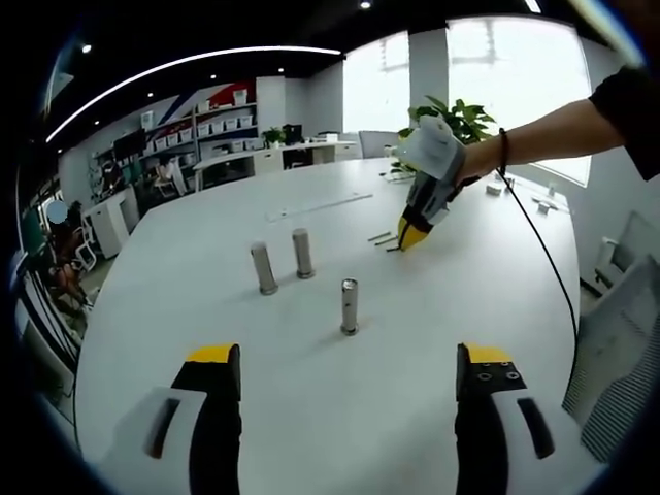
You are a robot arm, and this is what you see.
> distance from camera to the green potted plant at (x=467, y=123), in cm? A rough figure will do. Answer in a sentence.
It's 63 centimetres away.
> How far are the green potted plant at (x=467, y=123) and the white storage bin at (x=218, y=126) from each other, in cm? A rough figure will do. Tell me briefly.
About 514 centimetres.
